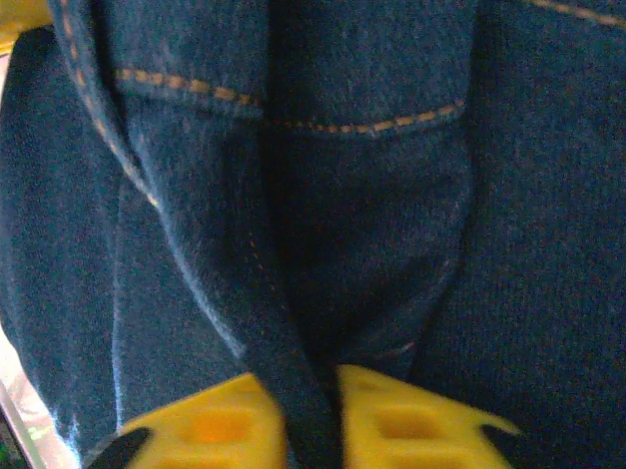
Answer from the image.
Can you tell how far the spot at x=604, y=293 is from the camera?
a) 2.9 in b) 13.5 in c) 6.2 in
a
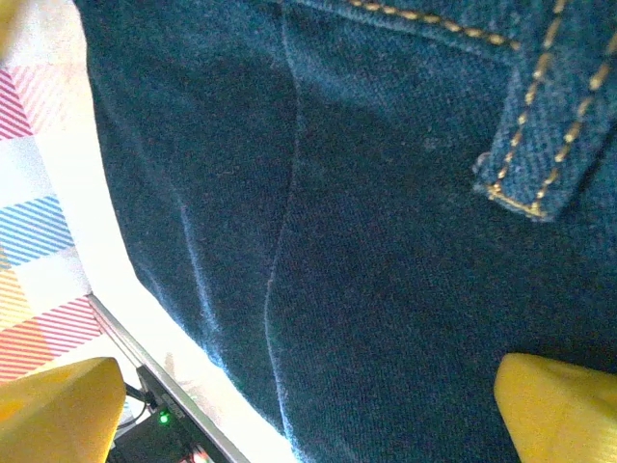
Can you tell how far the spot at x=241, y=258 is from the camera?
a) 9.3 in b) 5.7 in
b
